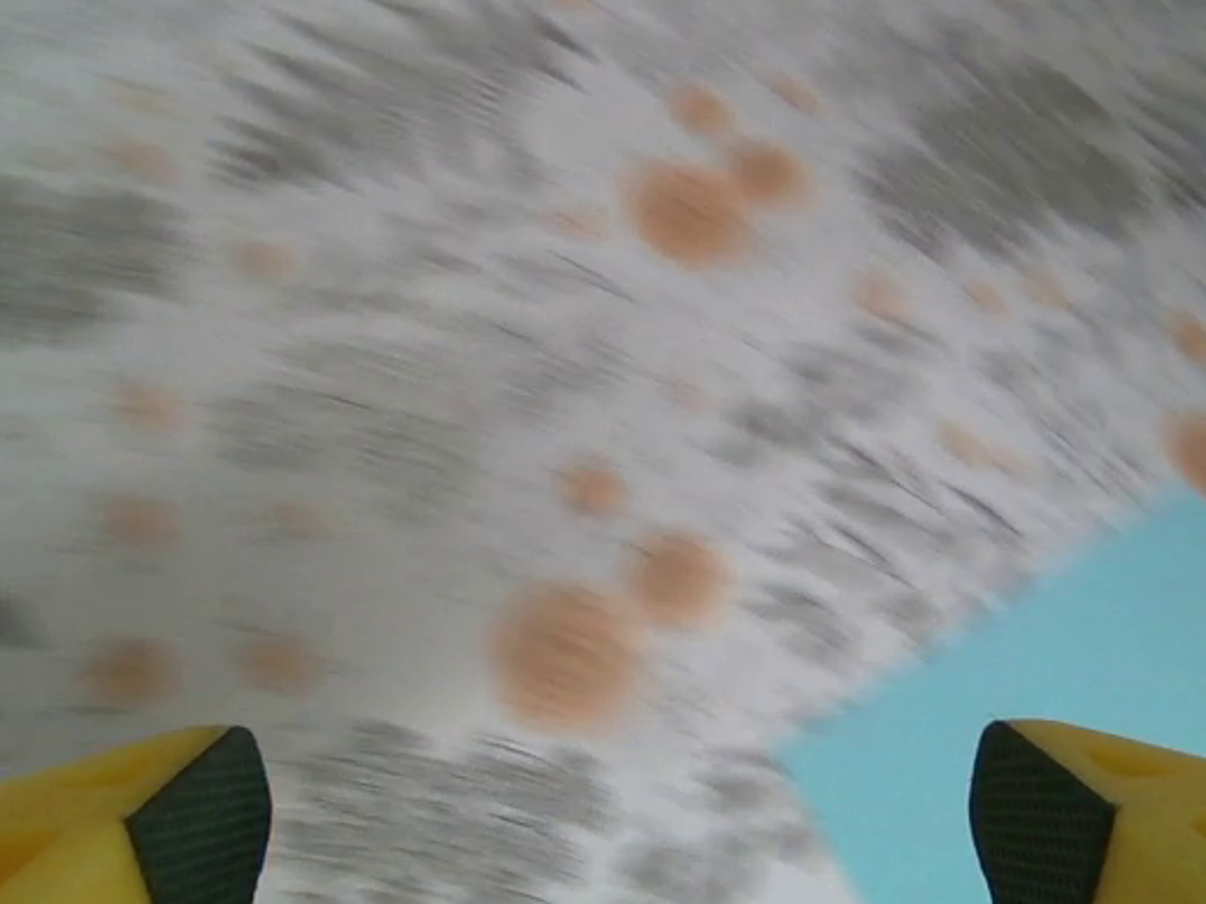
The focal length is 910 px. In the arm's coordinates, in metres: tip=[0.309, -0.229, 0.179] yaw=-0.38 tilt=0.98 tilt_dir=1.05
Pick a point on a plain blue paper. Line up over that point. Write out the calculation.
Plain blue paper: at (1163, 642)
Spot straight below the gripper: (491, 868)
Error right in the image ≈ 0.220 m
Error up in the image ≈ 0.067 m
Image right, in the arm's axes = (cos(yaw), sin(yaw)) = (cos(-0.38), sin(-0.38)) = (0.929, -0.371)
Image up, in the arm's axes = (-sin(yaw), cos(yaw)) = (0.371, 0.929)
Move = error right × image right + error up × image up = 0.220 × (0.929, -0.371) + 0.067 × (0.371, 0.929) = (0.229, -0.019) m
Target = tip + move = (0.309, -0.229) + (0.229, -0.019) = (0.538, -0.248) m
Distance to move = √(0.229² + (-0.019)²) = 0.230 m
Lined up before the move (within 0.02 m)? 0.230 ≥ 0.02, so no
